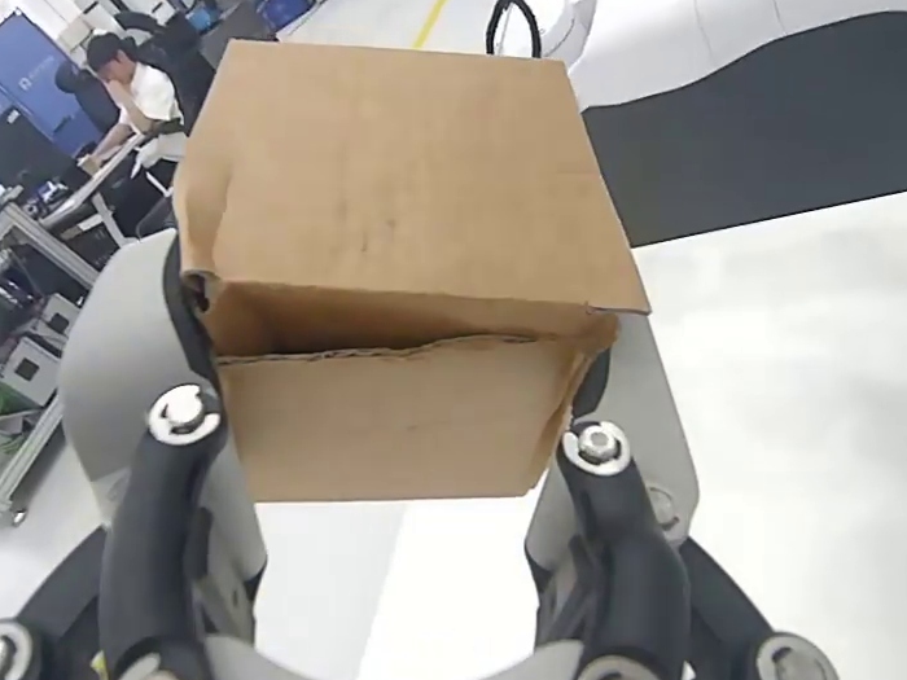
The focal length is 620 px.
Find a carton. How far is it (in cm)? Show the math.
Position in the image: (399, 223)
Opposite edges: (182, 275), (635, 266)
Apparent size = sqrt((635 - 182)^2 + (275 - 266)^2) = 453 px
Physical size: about 7.4 cm
Depth = focal length * physical size / apparent size = 620 * 7.4 / 453 = 10.1 cm
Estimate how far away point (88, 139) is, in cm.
487.6
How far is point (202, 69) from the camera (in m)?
4.357
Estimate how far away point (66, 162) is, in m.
2.970
